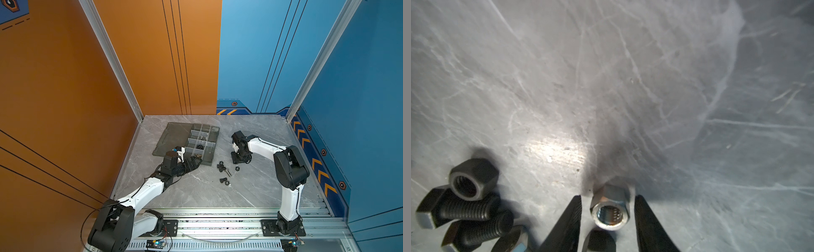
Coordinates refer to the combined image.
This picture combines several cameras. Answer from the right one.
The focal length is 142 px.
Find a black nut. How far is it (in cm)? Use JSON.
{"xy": [473, 180], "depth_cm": 9.1}
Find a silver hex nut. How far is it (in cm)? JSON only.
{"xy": [610, 212], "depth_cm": 9.7}
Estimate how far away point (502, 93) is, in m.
0.086
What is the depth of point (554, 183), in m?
0.103
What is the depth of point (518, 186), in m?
0.107
